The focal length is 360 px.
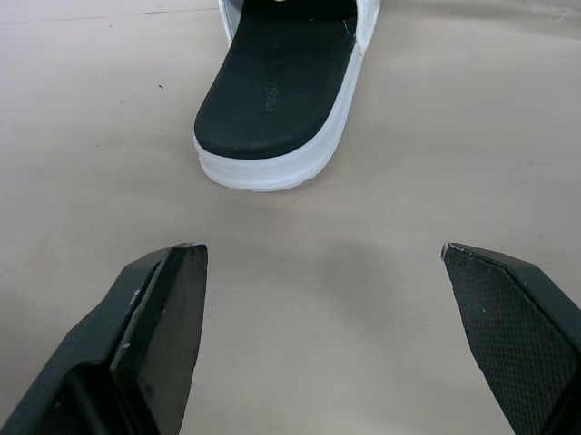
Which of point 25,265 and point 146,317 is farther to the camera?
point 25,265

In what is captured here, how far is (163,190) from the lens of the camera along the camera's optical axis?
0.165m

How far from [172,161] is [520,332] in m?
0.153

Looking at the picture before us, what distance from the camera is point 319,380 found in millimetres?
111

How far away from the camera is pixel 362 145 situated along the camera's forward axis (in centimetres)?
16.1

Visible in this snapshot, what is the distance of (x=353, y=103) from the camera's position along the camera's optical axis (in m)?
0.171

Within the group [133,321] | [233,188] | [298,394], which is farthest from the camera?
[233,188]

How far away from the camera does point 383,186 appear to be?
6.00 inches

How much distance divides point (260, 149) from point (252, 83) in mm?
39

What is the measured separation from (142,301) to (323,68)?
14.7 centimetres

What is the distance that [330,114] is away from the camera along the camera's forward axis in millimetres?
162

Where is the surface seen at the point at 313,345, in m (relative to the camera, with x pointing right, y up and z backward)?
(0.007, -0.041, -0.118)

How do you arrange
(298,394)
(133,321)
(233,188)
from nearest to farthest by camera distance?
(133,321)
(298,394)
(233,188)

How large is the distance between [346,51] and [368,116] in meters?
0.039

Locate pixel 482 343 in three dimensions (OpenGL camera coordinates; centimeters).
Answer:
(4.4, -2.9, -8.3)

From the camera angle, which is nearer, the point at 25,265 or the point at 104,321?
the point at 104,321

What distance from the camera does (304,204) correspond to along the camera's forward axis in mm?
153

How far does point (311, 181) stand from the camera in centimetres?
15.7

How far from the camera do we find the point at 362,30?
0.180 m

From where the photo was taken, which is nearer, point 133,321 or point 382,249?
point 133,321

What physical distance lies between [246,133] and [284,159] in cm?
2.1

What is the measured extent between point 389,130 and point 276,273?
84mm

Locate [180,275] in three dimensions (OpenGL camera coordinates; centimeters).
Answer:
(-2.3, -1.2, -7.5)
